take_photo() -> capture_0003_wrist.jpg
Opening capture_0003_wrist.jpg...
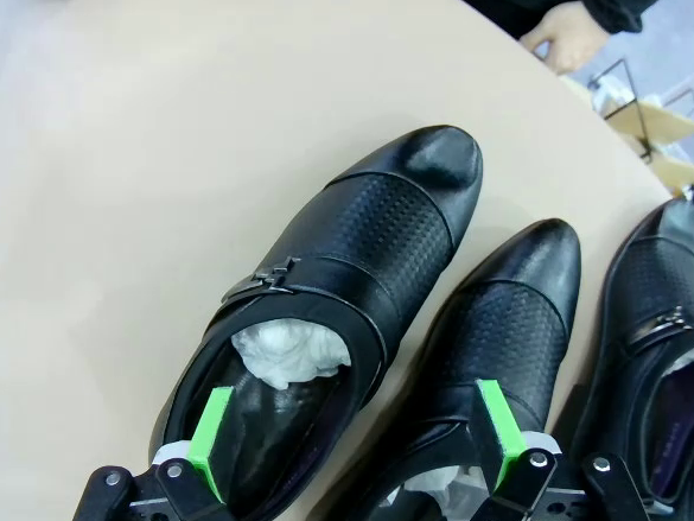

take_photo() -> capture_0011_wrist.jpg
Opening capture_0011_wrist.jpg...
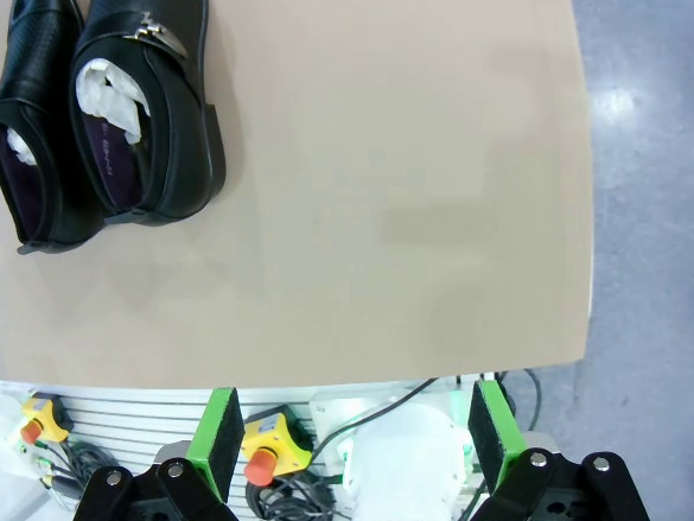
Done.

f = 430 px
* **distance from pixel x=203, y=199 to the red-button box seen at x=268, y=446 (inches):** 14.4
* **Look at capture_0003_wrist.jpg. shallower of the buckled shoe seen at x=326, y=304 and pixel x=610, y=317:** buckled shoe seen at x=326, y=304
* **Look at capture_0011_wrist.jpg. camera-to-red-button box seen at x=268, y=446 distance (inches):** 20.5
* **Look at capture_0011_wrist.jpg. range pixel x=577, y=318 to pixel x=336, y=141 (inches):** 9.6
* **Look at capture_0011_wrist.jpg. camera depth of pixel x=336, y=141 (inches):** 12.0
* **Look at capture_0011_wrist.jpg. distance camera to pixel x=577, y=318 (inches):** 12.8
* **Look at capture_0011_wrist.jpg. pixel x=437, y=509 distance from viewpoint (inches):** 15.4
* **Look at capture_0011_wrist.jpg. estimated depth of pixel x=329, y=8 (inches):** 10.6
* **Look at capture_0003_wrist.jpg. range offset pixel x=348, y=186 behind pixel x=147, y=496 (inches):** 5.7
